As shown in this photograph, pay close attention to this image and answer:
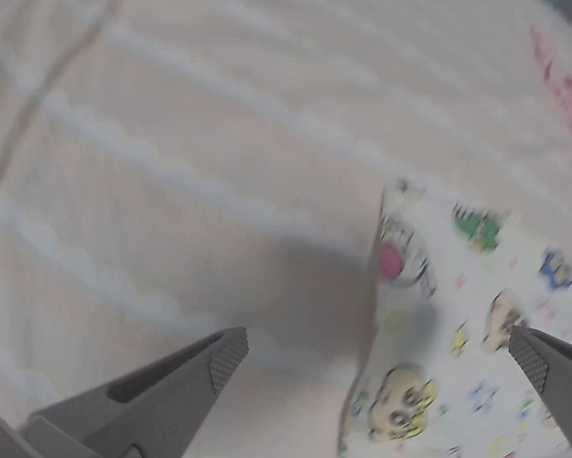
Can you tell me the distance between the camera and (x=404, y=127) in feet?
0.72

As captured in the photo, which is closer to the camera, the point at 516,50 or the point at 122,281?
the point at 122,281

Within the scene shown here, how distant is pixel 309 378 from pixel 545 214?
12.23 inches

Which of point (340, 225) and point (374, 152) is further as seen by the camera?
point (374, 152)

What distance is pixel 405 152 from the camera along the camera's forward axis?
21.2cm

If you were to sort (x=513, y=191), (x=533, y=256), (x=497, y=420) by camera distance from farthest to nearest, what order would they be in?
(x=513, y=191) → (x=533, y=256) → (x=497, y=420)

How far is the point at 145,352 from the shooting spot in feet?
0.47

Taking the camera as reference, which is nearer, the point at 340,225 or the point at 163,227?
the point at 163,227

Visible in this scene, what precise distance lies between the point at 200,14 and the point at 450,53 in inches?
11.24

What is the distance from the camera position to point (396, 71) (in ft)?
0.77

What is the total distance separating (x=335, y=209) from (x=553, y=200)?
30.2 centimetres

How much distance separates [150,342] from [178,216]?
0.07 metres

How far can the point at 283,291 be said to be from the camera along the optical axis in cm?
16.5

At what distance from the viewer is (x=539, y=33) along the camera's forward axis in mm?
355

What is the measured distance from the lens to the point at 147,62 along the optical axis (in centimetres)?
18.4

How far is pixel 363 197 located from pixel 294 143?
61 millimetres

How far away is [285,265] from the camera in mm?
169

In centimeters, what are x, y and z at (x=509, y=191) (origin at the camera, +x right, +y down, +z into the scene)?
(22.8, -3.5, 22.7)

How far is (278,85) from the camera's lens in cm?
20.4

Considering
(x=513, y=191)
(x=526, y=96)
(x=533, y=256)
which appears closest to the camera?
(x=533, y=256)

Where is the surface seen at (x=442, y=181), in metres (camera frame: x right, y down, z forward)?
(0.133, -0.040, 0.213)

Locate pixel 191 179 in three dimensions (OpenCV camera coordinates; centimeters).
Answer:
(-5.7, -2.8, 16.8)

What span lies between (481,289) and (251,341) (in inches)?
6.24
